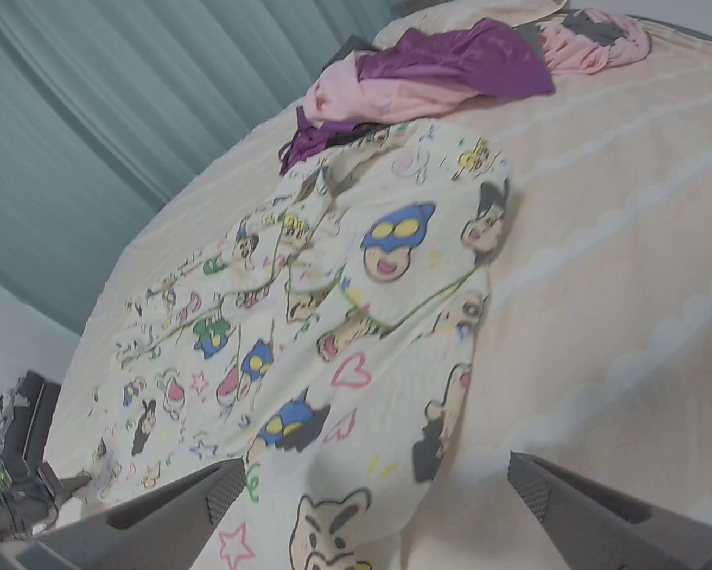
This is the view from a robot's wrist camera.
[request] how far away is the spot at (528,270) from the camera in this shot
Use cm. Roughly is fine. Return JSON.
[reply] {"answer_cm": 15}
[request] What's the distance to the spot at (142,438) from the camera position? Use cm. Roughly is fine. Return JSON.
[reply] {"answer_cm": 22}
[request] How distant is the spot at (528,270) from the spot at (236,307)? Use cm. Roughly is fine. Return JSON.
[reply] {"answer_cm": 25}
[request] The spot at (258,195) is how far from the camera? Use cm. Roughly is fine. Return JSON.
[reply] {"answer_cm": 46}
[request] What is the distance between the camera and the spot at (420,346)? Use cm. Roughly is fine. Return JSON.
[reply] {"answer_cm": 13}
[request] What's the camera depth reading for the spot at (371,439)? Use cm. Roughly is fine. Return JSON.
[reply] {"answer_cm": 12}
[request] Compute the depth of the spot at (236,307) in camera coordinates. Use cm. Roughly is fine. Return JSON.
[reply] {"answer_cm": 27}
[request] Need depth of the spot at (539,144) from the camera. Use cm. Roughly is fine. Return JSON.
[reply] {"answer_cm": 22}
